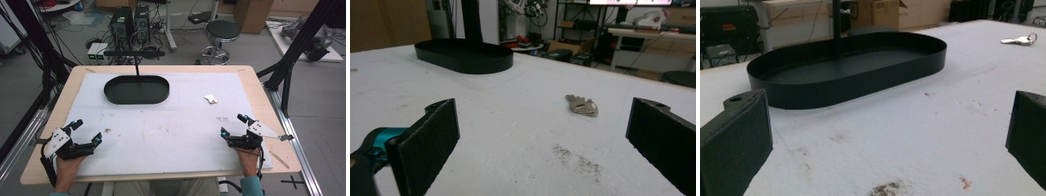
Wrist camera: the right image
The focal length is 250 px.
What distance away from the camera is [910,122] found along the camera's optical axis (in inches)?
9.66

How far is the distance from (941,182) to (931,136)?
5.3 cm

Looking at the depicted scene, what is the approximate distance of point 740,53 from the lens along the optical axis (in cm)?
252.1

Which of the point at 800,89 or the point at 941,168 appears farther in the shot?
the point at 800,89

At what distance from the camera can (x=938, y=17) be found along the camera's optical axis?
3.349 m

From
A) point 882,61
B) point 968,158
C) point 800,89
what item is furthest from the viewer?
point 882,61

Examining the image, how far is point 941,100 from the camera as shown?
0.285 m

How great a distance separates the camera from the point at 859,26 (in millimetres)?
2401

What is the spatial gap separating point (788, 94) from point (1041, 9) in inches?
174.35

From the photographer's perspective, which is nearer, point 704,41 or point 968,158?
point 968,158

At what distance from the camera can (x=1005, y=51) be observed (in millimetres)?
454

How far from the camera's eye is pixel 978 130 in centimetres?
23.4

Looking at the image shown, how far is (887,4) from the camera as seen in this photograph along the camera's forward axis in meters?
2.277

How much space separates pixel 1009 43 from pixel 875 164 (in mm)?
437

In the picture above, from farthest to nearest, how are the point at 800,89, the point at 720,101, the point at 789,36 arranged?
the point at 789,36
the point at 720,101
the point at 800,89

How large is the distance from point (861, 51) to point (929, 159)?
0.924 feet

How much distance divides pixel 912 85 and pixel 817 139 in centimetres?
15.1

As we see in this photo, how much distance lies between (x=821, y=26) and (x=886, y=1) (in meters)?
0.671

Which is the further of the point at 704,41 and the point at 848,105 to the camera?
the point at 704,41

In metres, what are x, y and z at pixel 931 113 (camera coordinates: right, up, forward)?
(0.060, -0.016, 0.262)

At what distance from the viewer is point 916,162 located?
19.7cm

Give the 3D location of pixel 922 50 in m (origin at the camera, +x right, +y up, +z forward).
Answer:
(0.088, 0.084, 0.439)

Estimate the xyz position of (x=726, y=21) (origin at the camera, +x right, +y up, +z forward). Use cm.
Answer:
(-143.2, 74.6, 234.0)
